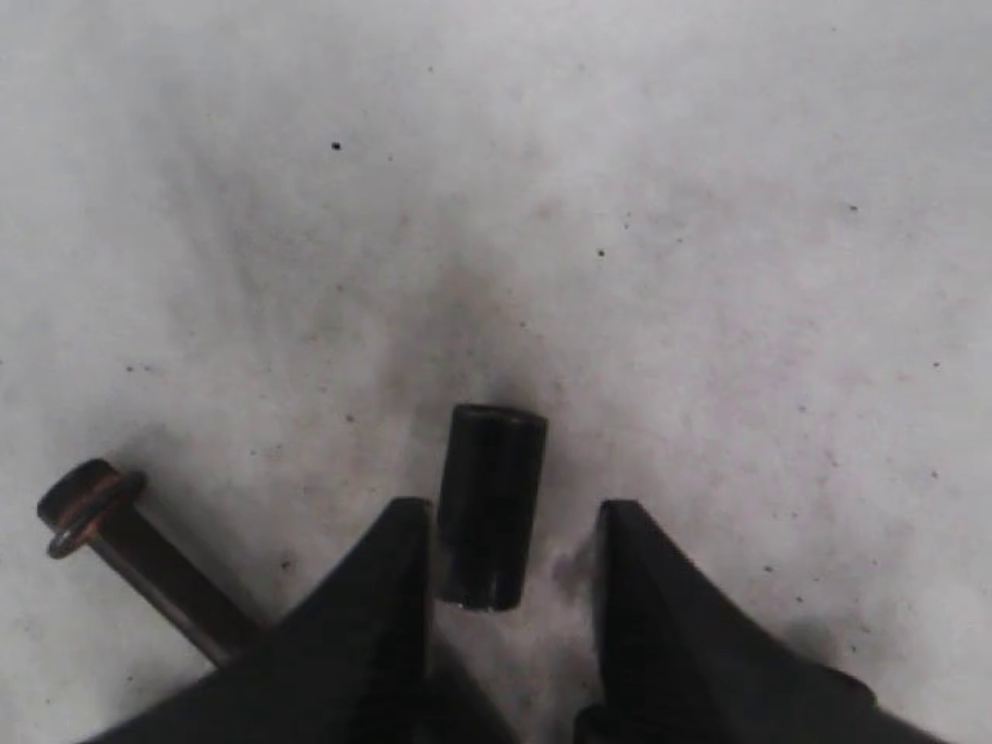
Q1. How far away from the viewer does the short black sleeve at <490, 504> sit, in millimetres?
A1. 131

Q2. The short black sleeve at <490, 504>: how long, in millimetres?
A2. 35

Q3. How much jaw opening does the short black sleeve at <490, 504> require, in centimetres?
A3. 1.7

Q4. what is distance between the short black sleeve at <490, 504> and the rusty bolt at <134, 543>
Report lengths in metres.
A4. 0.067

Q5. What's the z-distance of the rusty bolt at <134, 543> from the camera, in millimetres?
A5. 141

